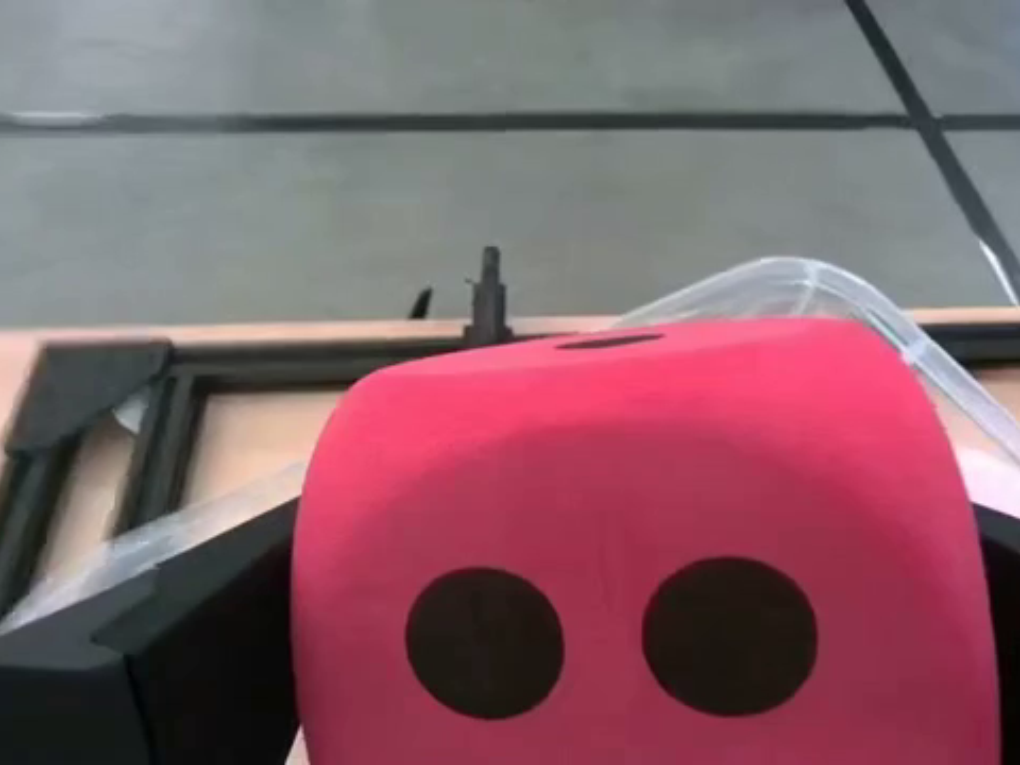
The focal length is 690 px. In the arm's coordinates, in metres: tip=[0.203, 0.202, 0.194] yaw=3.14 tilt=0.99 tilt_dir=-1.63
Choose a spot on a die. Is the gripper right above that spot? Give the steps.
Die: pixel (640, 555)
Spot straight below the gripper: (624, 509)
Offset right in the image: about -0.005 m (measured in the arm's xy plane; from this camera angle, the point appears right of the landing spot)
Offset up in the image: about -0.023 m
Image right, in the arm's axes = (cos(yaw), sin(yaw)) = (cos(3.14), sin(3.14)) = (-1.000, 0.002)
Image up, in the arm's axes = (-sin(yaw), cos(yaw)) = (-0.002, -1.000)
Move = offset right * image right + offset up * image up = -0.005 * (-1.000, 0.002) + (-0.023) * (-0.002, -1.000) = (0.005, 0.023) m
Target = tip + move = (0.203, 0.202) + (0.005, 0.023) = (0.208, 0.225) m
Length of the move = sqrt(0.005^2 + 0.023^2) = 0.024 m
Lined up (within 0.02 m)? 0.024 >= 0.02, so no
